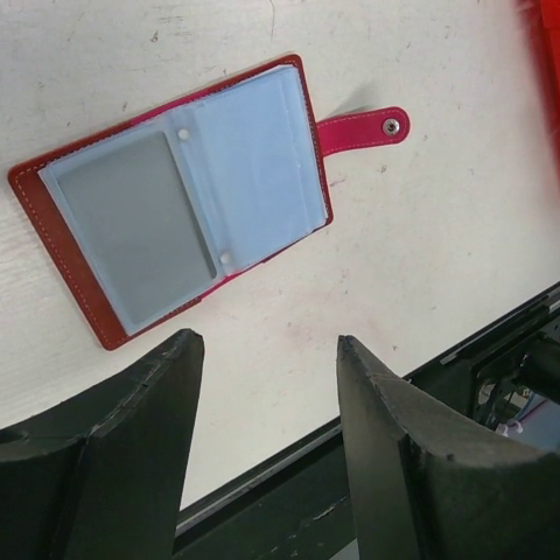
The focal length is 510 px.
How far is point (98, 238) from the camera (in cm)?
24.1
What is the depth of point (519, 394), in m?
0.586
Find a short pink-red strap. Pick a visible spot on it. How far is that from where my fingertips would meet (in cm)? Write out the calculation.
Where the fingertips would meet: pixel (266, 344), depth ≈ 14.9 cm
Short pink-red strap: pixel (371, 128), depth ≈ 29.4 cm
Ahead = object depth - fingertip depth = 29.4 - 14.9 = 14.5 cm
Right of the fingertips ≈ 5.6 cm
Down from the fingertips ≈ -10.9 cm
Distance = sqrt(ahead^2 + right^2 + down^2) = sqrt(14.5^2 + 5.6^2 + (-10.9)^2) = 19.0 cm
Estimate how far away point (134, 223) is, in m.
0.247
